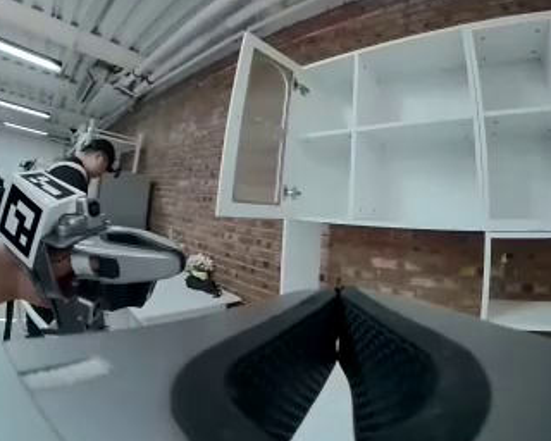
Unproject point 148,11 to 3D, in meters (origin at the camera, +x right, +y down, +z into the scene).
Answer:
(-1.257, -1.756, 1.850)

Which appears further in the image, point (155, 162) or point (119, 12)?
point (155, 162)

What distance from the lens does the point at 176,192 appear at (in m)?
2.321

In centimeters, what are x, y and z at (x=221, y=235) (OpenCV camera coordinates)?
(-36.7, 10.2, 183.5)

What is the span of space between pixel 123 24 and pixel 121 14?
0.579 feet

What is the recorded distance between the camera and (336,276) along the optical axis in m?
1.220

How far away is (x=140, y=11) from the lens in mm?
1851

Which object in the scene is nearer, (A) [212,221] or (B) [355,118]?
(B) [355,118]

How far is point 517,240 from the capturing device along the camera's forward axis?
2.249 feet

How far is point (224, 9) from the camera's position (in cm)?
133.1

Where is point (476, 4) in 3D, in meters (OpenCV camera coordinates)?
(0.858, -0.943, 0.669)

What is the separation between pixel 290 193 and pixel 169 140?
1.962 m

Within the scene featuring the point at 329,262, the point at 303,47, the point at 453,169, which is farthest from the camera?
the point at 303,47

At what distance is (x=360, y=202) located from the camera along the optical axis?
0.859 m

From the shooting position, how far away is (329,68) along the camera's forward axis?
92.4cm

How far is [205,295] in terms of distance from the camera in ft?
5.341

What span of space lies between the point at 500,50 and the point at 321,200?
940 millimetres

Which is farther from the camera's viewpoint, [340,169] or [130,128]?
[130,128]

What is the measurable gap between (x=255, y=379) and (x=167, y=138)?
2806mm

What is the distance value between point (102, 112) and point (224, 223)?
3697mm

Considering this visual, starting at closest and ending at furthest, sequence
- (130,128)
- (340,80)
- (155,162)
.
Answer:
(340,80), (155,162), (130,128)

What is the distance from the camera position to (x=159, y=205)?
8.431 feet

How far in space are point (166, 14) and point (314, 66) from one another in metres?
1.924
